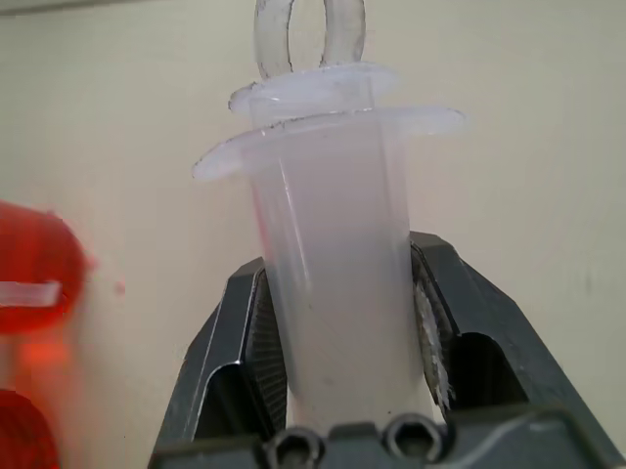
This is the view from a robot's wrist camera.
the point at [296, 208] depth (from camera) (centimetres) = 7.4
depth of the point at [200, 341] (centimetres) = 6.6
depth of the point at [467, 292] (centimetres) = 6.5
